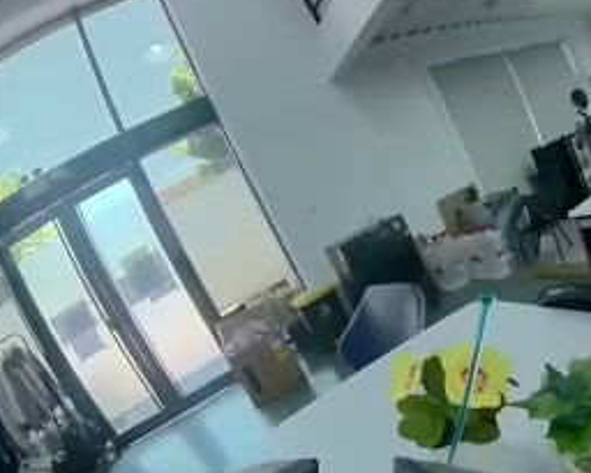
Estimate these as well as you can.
| estimated depth of the stick at (474, 370) | 0.22 metres |
| straight-line distance point (116, 437) to the stick at (474, 370) | 3.87 metres |
| nearer to lens (point (211, 391) / point (509, 155)) | Point (211, 391) |
| sensor-to-point (174, 178) distance | 3.42 metres |
